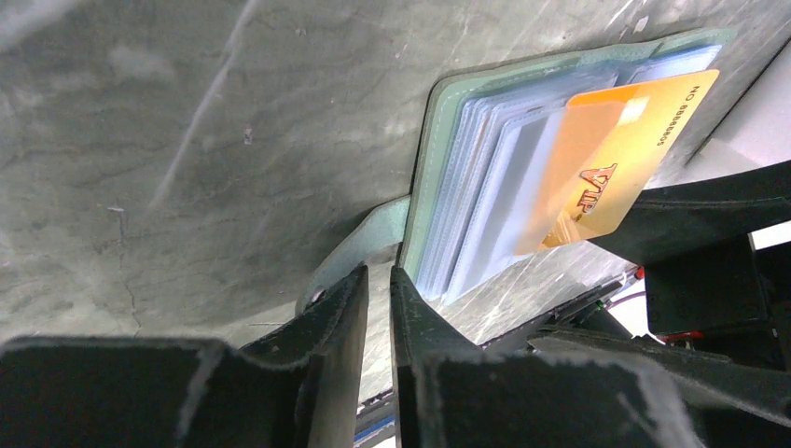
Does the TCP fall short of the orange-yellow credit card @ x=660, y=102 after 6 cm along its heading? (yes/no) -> No.
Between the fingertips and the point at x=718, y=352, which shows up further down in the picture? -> The point at x=718, y=352.
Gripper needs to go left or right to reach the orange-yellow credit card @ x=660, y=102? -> right
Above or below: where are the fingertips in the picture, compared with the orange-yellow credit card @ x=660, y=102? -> Below.
